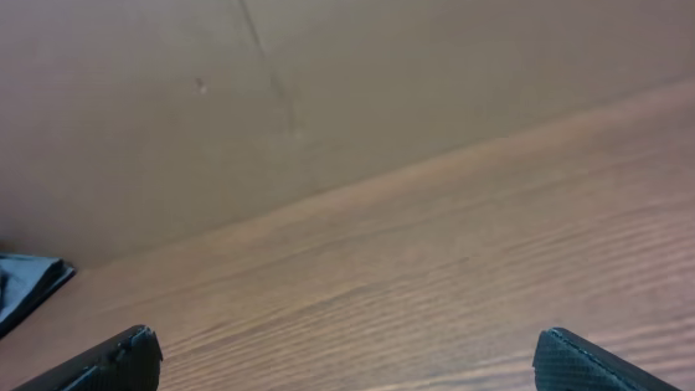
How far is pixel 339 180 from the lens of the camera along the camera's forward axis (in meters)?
0.633

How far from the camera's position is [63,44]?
543 mm

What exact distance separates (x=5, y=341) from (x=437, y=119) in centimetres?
70.4

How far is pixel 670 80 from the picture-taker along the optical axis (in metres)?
0.558

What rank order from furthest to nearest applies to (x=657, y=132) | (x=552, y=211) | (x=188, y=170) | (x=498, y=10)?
(x=188, y=170)
(x=498, y=10)
(x=657, y=132)
(x=552, y=211)

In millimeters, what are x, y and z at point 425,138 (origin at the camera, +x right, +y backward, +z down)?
(115, -600, -85)

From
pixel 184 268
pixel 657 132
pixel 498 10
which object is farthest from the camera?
pixel 184 268

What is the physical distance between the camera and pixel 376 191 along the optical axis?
1.907ft

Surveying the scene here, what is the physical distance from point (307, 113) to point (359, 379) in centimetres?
38.6

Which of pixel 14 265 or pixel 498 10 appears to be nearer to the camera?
pixel 498 10

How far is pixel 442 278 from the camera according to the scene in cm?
37.3

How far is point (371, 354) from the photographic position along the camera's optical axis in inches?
12.80

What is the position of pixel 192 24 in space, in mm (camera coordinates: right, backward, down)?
(-204, -531, -226)

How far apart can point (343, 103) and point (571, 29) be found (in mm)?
318

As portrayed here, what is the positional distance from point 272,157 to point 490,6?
365mm

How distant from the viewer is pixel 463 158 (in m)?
0.575

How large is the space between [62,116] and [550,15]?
27.40 inches

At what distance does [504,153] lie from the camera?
54.4 centimetres

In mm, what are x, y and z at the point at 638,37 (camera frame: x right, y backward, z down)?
(388, -535, -210)

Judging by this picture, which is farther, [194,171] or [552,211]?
[194,171]

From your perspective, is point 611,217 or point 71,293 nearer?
point 611,217

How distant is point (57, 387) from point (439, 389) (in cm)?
26.2

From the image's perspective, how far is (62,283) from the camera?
0.688 metres
